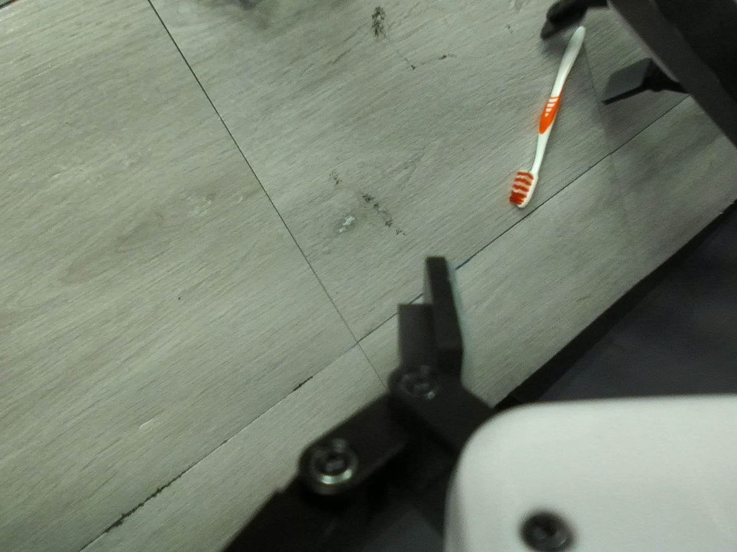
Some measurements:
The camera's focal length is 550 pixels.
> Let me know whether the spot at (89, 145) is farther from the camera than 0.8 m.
no
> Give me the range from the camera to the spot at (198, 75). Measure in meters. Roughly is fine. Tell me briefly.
The estimated depth of the spot at (198, 75) from the camera is 0.35 m.
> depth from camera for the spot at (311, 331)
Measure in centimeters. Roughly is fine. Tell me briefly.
The distance from the camera to the spot at (311, 331) is 43 cm.
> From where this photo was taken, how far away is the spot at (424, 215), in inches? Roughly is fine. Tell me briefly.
The distance between the lens and the spot at (424, 215) is 18 in.
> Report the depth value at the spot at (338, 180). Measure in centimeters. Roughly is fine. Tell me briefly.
Along the camera's viewing axis, the spot at (338, 180) is 41 cm out.
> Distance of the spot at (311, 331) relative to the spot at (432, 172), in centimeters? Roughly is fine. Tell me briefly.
A string stretched from the spot at (432, 172) to the spot at (311, 331) would measure 16 cm.
